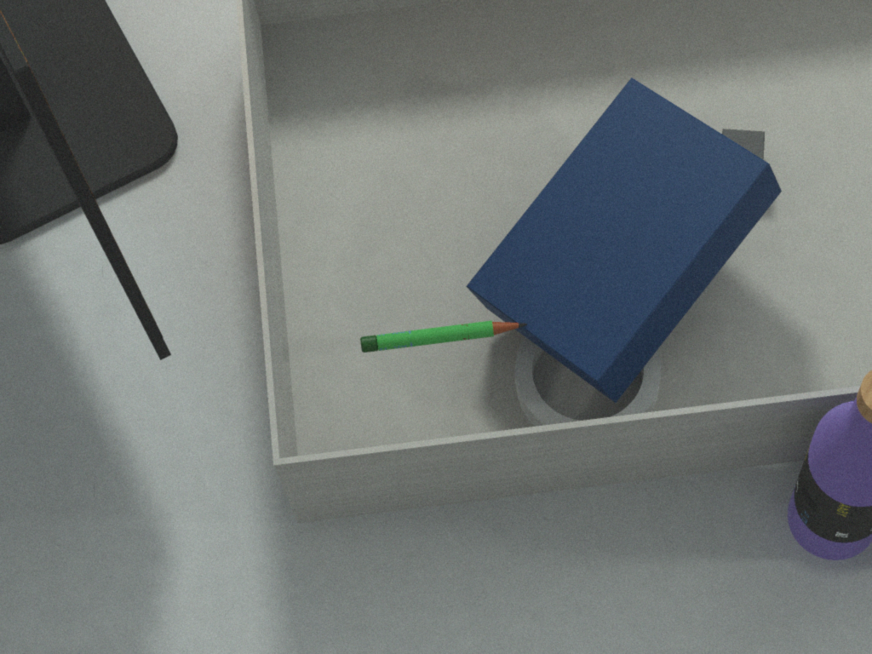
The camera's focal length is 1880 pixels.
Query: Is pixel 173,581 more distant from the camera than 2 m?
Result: No
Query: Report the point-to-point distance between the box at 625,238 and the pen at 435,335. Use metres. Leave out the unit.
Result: 0.14
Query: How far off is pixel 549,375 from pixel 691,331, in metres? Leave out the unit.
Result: 0.10
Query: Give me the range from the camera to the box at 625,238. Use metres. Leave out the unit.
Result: 1.24
